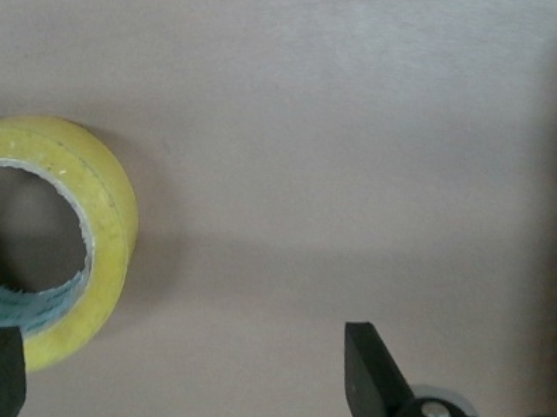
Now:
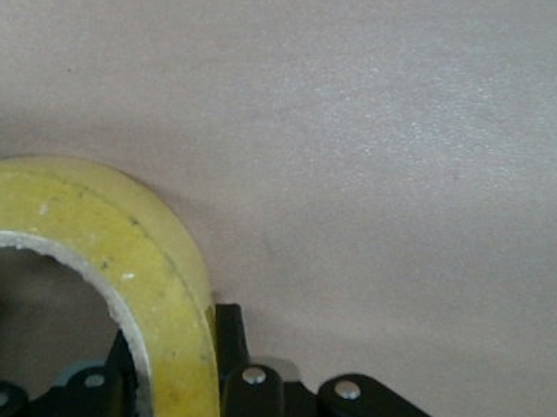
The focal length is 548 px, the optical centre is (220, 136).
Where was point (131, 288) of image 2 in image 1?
[65, 177]
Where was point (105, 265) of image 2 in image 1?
[49, 168]
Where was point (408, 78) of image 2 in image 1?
[238, 30]
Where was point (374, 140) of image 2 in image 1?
[222, 72]
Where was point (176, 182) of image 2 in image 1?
[103, 115]
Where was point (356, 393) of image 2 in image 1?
on the gripper
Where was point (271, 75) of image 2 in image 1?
[151, 40]
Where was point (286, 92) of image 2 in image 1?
[162, 50]
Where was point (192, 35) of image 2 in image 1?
[97, 23]
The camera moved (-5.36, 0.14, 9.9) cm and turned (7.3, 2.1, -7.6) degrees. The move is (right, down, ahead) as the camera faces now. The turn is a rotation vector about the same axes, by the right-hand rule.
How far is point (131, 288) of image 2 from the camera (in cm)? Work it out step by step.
Match in image 1: (65, 177)
Lens distortion: small
With the camera's turn undone = (65, 177) rotated by (-7.3, -2.1, 7.6) degrees = (32, 226)
Parallax in x = 32 - 131 = -99 px
Pixels from centre = 32 - 220 = -188 px
Depth = (focal length · move right - pixels from centre · move ahead) / parallax = (548 · (-5.36) - (-188) · 9.9) / (-99) = (-2937.28 - (-1861.2)) / (-99) = -1076.08 / (-99) = 10.9 cm
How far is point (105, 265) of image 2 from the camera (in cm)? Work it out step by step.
Match in image 1: (49, 168)
Lens distortion: small
With the camera's turn undone = (49, 168) rotated by (-7.3, -2.1, 7.6) degrees = (17, 215)
Parallax in x = 17 - 105 = -88 px
Pixels from centre = 17 - 220 = -203 px
Depth = (focal length · move right - pixels from centre · move ahead) / parallax = (548 · (-5.36) - (-203) · 9.9) / (-88) = (-2937.28 - (-2009.7)) / (-88) = -927.58 / (-88) = 10.5 cm
